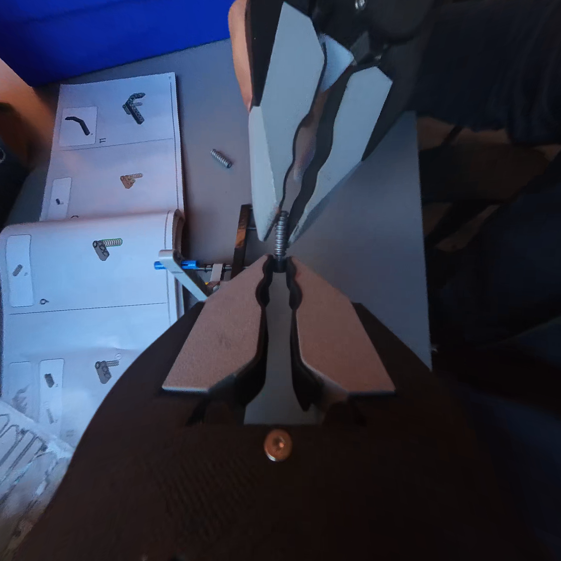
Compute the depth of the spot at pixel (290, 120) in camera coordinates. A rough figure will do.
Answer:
About 5 inches.
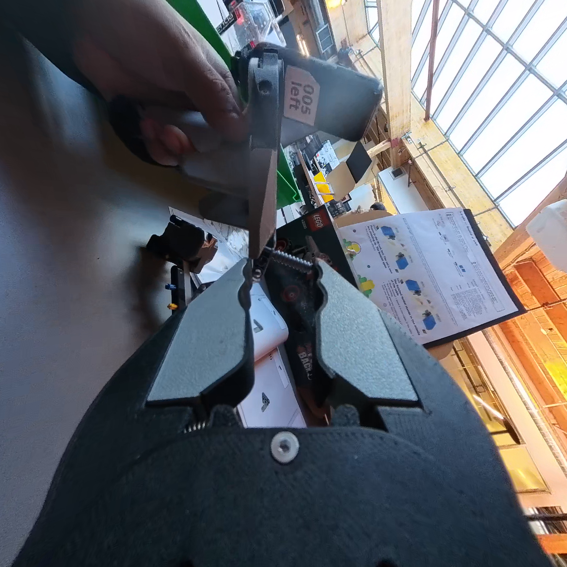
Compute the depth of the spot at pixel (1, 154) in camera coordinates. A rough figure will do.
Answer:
About 6 inches.
